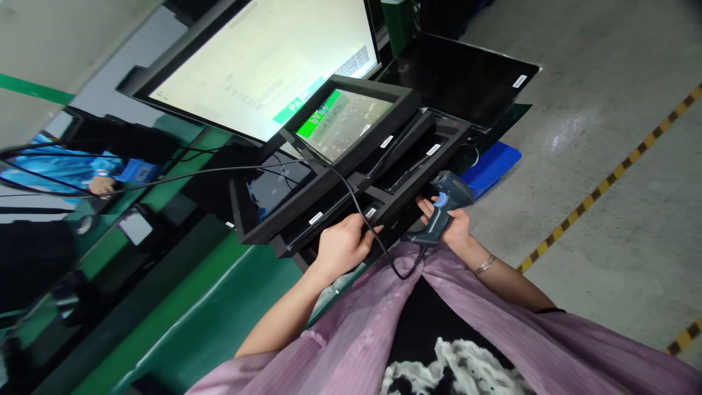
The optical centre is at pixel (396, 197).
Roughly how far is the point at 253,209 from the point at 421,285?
1.213ft

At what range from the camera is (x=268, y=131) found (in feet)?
1.380

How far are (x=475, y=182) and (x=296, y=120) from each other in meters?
0.711

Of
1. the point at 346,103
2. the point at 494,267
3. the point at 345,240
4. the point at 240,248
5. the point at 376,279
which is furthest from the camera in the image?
the point at 240,248

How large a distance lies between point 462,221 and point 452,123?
0.760ft

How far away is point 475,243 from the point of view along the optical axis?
1.080 feet

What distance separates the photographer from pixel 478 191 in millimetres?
808

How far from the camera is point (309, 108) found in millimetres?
424

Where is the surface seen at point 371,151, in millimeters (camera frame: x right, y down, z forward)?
(-42, -103, 294)

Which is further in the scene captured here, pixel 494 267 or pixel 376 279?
pixel 376 279

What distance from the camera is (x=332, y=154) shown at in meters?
0.313

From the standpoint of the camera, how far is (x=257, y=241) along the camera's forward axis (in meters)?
0.311

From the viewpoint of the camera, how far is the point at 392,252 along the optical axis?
0.544 metres

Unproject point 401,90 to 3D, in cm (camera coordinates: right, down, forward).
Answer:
(0.8, -21.4, 26.2)

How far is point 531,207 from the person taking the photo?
3.831ft

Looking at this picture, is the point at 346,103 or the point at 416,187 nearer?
the point at 416,187

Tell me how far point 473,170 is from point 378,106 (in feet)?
1.936

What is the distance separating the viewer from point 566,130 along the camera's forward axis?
1150 mm

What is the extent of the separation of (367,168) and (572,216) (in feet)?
4.872

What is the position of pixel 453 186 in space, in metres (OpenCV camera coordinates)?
(0.096, -0.024, 0.294)

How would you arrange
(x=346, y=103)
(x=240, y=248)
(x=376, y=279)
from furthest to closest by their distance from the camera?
(x=240, y=248)
(x=346, y=103)
(x=376, y=279)

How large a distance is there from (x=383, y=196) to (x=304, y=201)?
0.448 ft

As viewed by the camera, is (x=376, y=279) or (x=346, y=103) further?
(x=346, y=103)
